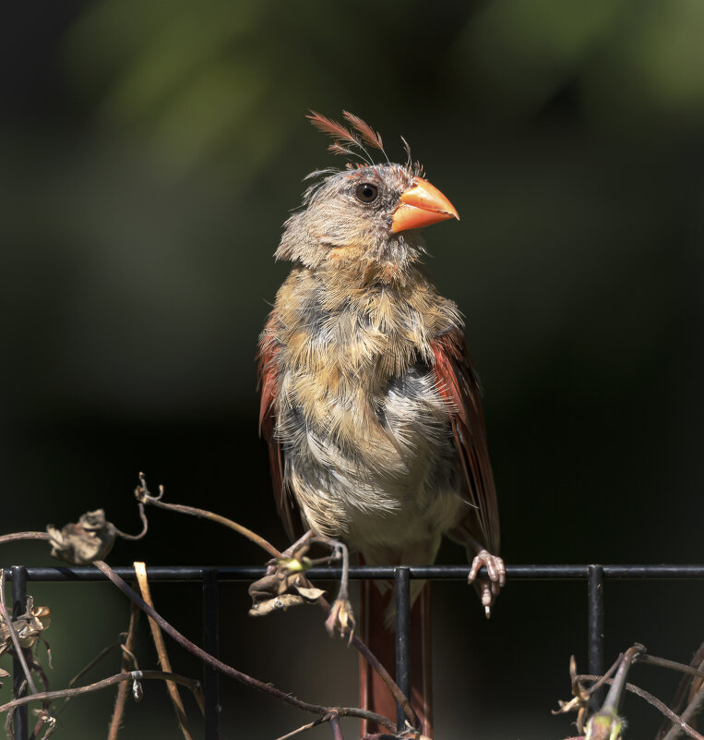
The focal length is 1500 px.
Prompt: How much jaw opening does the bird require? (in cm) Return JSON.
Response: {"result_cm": 6.4}

